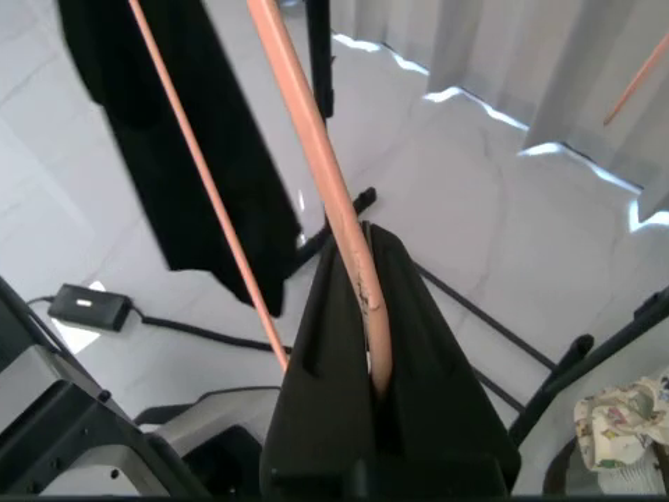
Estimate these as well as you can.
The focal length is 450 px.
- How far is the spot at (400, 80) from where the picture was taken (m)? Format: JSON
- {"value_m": 1.702}
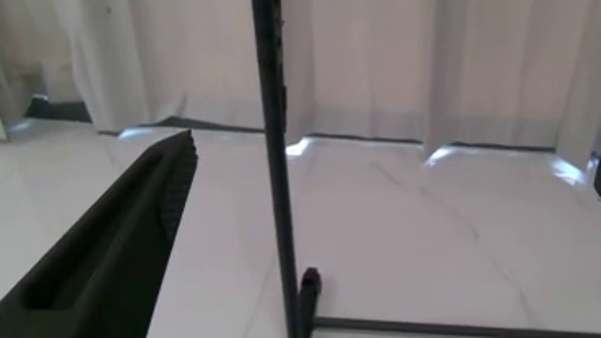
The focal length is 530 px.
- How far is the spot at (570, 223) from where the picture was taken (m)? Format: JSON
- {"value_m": 1.180}
